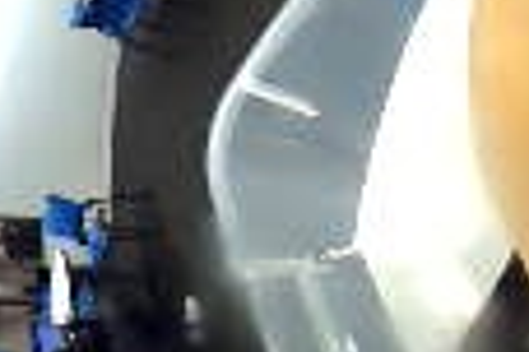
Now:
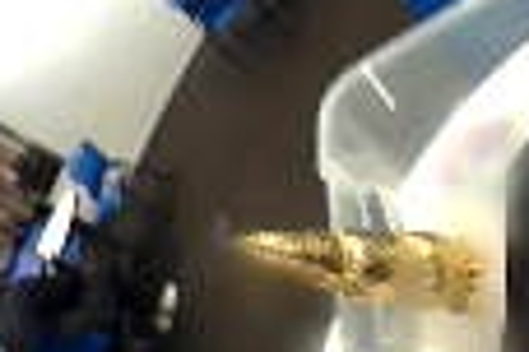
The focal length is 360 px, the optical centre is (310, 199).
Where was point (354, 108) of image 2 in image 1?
[247, 138]
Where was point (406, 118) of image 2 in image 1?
[330, 111]
